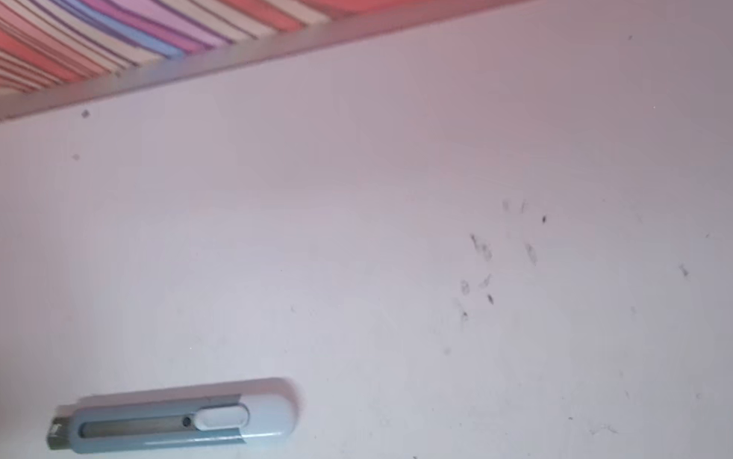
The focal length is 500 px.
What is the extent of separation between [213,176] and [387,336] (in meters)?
0.162

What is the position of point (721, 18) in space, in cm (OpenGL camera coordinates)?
(21.3, 11.8, -40.2)

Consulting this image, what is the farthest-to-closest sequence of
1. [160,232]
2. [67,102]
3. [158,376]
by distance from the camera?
1. [67,102]
2. [160,232]
3. [158,376]

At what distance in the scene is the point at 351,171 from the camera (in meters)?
0.359

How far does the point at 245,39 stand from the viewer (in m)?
0.411

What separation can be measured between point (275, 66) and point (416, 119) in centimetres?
11.3

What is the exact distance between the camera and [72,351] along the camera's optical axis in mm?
305

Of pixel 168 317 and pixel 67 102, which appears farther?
pixel 67 102

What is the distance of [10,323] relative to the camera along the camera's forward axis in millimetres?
313

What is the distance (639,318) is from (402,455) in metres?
0.149

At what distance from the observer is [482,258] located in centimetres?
33.5

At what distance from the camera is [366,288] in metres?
0.326

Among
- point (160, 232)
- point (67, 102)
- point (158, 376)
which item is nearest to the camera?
point (158, 376)

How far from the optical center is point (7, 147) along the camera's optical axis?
36.9cm

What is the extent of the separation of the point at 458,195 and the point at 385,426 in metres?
0.145

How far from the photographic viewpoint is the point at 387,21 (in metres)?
0.418

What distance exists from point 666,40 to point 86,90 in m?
0.416

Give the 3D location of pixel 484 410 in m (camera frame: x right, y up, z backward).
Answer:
(0.064, -0.097, -0.299)

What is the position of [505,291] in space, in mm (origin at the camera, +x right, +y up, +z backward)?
(79, -36, -327)

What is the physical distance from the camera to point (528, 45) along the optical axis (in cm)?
39.8

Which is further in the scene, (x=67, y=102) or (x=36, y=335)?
(x=67, y=102)

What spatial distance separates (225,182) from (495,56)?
20.1 centimetres
